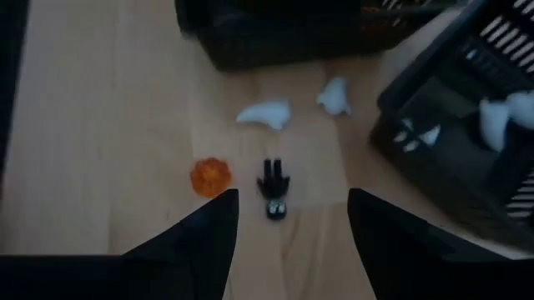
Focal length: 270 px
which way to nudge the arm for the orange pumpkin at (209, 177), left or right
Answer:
Left
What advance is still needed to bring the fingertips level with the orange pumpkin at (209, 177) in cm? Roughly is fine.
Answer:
Approx. 4 centimeters
